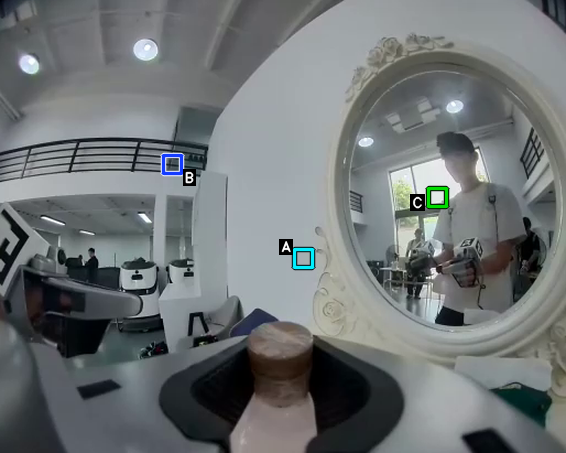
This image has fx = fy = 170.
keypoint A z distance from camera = 53.1 centimetres.
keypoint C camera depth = 24.6 centimetres.
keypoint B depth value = 303.8 centimetres.
